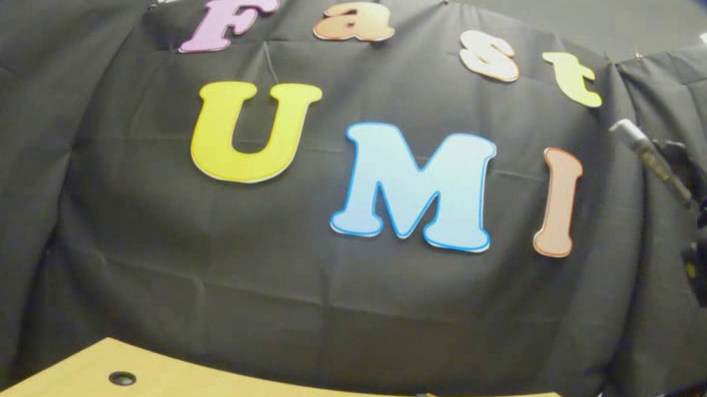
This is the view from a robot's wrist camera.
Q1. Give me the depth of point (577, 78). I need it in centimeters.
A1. The depth is 90.3 centimetres.

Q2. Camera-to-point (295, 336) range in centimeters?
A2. Somewhere near 69.6 centimetres.

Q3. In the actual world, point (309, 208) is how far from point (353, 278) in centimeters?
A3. Just about 22.4 centimetres.

